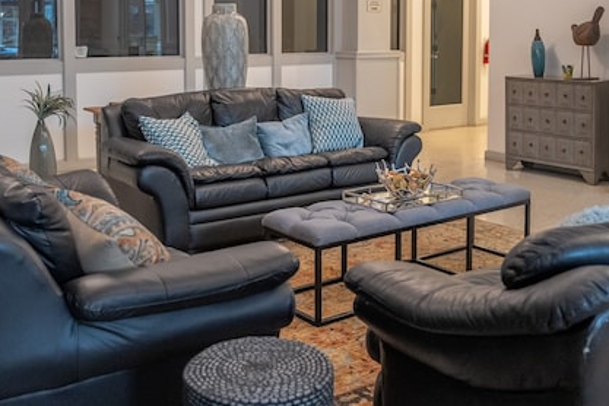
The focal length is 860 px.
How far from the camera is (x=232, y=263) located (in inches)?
104

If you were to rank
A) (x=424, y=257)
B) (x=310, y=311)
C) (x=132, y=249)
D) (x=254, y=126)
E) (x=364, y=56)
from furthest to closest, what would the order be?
(x=364, y=56) → (x=254, y=126) → (x=424, y=257) → (x=310, y=311) → (x=132, y=249)

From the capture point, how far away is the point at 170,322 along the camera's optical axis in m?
2.52

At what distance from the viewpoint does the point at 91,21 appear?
7.72 meters

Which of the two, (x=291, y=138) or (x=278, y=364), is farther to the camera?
(x=291, y=138)

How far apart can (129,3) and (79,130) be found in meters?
1.27

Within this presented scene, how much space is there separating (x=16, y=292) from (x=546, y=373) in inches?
53.1

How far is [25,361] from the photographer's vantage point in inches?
90.8

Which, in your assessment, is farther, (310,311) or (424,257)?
(424,257)

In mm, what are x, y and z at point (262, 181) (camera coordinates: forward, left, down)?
(5172, 253, -128)

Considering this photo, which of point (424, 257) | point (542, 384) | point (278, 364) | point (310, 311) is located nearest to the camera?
point (542, 384)

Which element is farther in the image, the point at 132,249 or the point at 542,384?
the point at 132,249

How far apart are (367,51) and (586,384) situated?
300 inches

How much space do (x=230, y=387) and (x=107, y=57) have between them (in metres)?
6.18

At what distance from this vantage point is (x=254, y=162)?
530 centimetres

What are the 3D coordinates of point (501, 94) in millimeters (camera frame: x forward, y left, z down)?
(8485, -1985, -1095)

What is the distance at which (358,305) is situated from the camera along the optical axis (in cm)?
242

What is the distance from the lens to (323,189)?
5.45m

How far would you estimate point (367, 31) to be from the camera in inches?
359

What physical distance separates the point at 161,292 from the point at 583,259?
119 cm

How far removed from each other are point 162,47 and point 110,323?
6.12 m

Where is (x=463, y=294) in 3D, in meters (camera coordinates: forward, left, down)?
(2.07, -0.39, 0.22)

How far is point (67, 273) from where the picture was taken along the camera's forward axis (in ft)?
8.15
